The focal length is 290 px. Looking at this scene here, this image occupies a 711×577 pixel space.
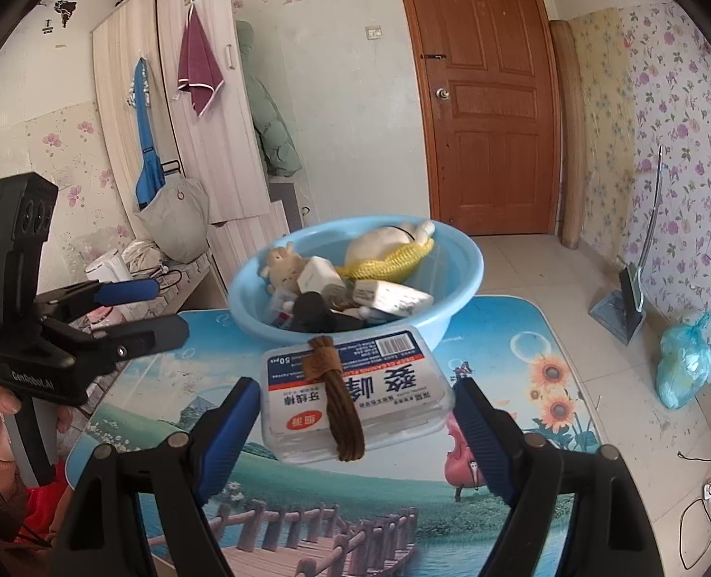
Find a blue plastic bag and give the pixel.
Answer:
(683, 359)

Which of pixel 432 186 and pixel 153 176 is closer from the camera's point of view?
pixel 153 176

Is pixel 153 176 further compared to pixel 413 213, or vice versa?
pixel 413 213

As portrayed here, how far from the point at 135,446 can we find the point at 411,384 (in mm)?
311

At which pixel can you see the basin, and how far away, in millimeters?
(450, 274), 282 millimeters

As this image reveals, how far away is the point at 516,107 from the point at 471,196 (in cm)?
63.8

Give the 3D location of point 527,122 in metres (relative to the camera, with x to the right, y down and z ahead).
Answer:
(0.990, -0.976, 1.270)

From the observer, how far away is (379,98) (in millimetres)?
1317

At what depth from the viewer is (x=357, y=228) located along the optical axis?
1.280ft

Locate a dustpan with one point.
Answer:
[621, 308]

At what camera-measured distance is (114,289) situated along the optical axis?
16.7cm

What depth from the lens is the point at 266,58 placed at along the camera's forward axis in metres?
1.171

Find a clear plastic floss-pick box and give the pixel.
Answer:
(388,383)

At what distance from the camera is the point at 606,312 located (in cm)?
91.6

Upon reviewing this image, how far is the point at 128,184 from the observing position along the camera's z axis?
911 mm

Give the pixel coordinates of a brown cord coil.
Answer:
(341, 408)

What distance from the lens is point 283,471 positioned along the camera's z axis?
19.6 cm

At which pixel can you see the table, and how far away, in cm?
(525, 359), 25.6 cm

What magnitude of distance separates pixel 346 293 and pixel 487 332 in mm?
164

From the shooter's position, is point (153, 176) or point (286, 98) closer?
point (153, 176)

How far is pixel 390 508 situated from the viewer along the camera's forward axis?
0.526ft

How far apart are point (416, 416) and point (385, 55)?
5.497ft

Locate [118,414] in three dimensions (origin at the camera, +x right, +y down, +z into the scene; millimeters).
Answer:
(-303, 156, 253)
